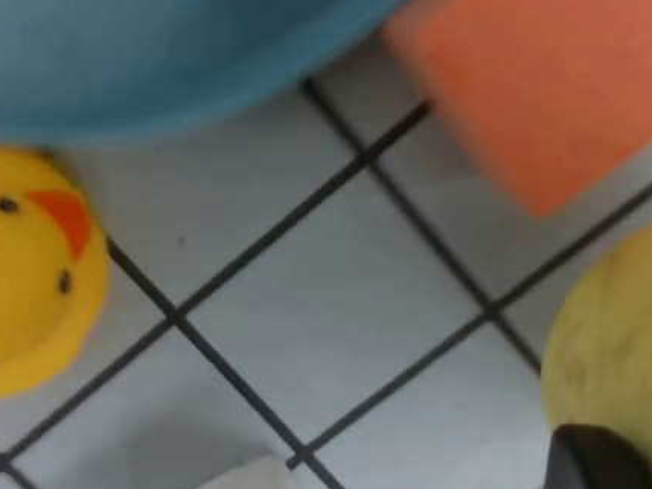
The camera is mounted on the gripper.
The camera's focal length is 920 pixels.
Q: Is the spot at x=352, y=480 more than 10cm from where the picture was taken?
A: yes
Q: Estimate the true distance between the spot at x=151, y=9 and the spot at x=226, y=78. (in centimetres) Roughly is fine. Tell me briefly.
A: roughly 2cm
Q: Which is the closer of the two, the spot at x=226, y=78 or the spot at x=278, y=387? Tell me briefly.
A: Looks like the spot at x=226, y=78.
Q: How far is the spot at x=201, y=444 from where the picture was taken in centimetres? Roughly is fine. Tell me briefly.
A: Somewhere near 20cm.
Q: What's the range from the camera to the spot at x=151, y=9 in centimetres? Roughly is fine. Answer in a sentence.
A: The spot at x=151, y=9 sits about 17cm away.
Q: The spot at x=341, y=348 is less than 40cm from camera, true?
A: yes
